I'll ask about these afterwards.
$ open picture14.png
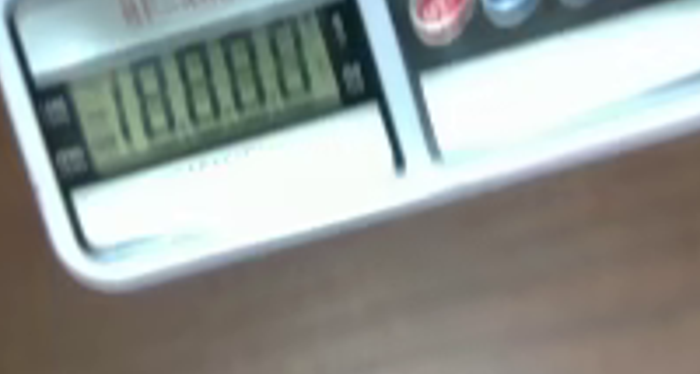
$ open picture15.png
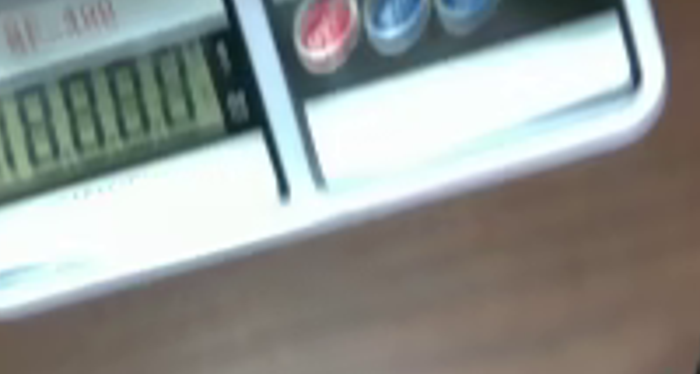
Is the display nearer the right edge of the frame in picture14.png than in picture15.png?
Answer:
Yes
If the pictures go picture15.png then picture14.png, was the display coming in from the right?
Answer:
No
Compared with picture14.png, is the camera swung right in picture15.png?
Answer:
Yes
